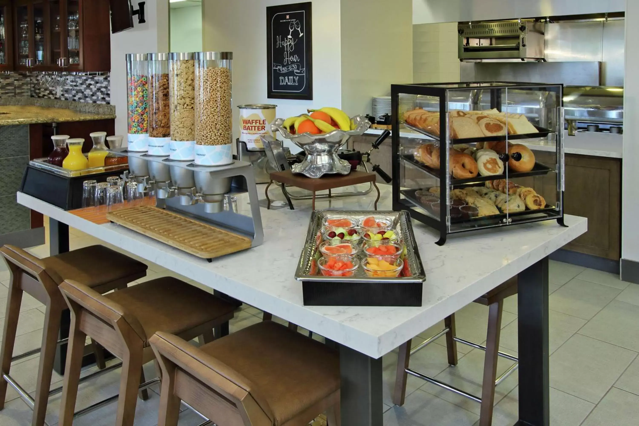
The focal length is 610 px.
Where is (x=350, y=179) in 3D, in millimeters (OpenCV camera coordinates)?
(115, -124, 2256)

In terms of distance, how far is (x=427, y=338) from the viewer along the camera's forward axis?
3.17m

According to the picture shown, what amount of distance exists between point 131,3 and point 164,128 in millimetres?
4982

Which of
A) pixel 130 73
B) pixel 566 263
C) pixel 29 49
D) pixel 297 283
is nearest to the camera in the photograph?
pixel 297 283

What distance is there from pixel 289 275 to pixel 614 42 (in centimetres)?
572

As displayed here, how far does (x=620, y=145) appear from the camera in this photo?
4238mm

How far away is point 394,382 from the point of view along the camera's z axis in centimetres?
278

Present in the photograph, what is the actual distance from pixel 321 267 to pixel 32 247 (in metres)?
4.29

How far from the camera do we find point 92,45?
6633mm

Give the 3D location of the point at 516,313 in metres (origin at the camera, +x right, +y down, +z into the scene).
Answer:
(1.15, 0.58, 3.54)

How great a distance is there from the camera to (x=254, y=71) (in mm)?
6090

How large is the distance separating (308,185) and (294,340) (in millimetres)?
601

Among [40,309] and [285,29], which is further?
[285,29]

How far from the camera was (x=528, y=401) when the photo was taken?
7.39 ft

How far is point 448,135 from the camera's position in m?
1.89

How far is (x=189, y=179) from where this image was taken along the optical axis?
1.96 metres

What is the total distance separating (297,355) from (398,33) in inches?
189

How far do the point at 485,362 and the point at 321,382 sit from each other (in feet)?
3.05

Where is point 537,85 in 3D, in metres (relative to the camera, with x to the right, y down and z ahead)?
(0.71, -0.42, 1.98)

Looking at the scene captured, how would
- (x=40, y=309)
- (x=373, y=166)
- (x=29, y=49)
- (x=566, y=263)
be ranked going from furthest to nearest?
1. (x=29, y=49)
2. (x=566, y=263)
3. (x=40, y=309)
4. (x=373, y=166)

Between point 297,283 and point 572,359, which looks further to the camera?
point 572,359

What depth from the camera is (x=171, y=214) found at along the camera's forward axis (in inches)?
87.8
